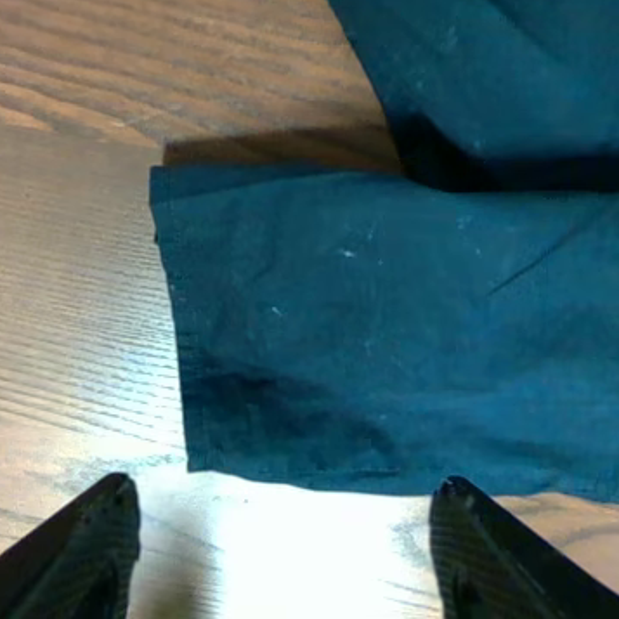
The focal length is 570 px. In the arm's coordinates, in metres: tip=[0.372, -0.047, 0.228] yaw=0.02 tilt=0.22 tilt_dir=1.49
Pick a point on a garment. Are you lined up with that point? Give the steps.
Garment: pixel (522, 325)
Going straight down, the gripper lands at: (280, 276)
Gap right in the picture ≈ 0.127 m
Gap up in the picture ≈ -0.023 m
Picture right, in the arm's axes = (cos(yaw), sin(yaw)) = (cos(0.02), sin(0.02)) = (1.000, 0.020)
Picture up, in the arm's axes = (-sin(yaw), cos(yaw)) = (-0.020, 1.000)
Move = gap right · picture right + gap up · picture up = 0.127 · (1.000, 0.020) + (-0.023) · (-0.020, 1.000) = (0.127, -0.020) m
Goal = tip + move = (0.372, -0.047) + (0.127, -0.020) = (0.499, -0.067) m
Distance to move = √(0.127² + (-0.020)²) = 0.129 m
Lined up (within 0.02 m)? 0.129 ≥ 0.02, so no
